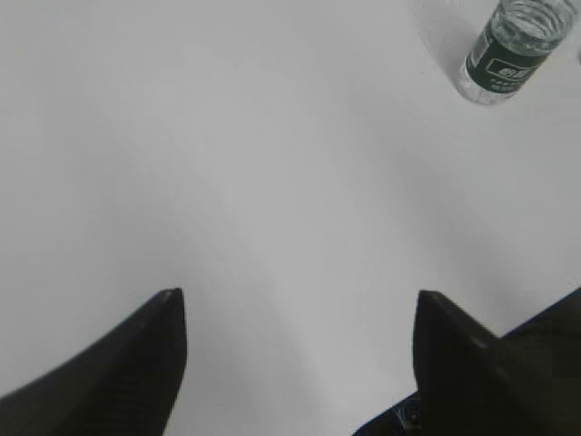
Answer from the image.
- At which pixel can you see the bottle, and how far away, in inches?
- (508, 50), 14.5 inches
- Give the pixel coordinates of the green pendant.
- Green pendant not found
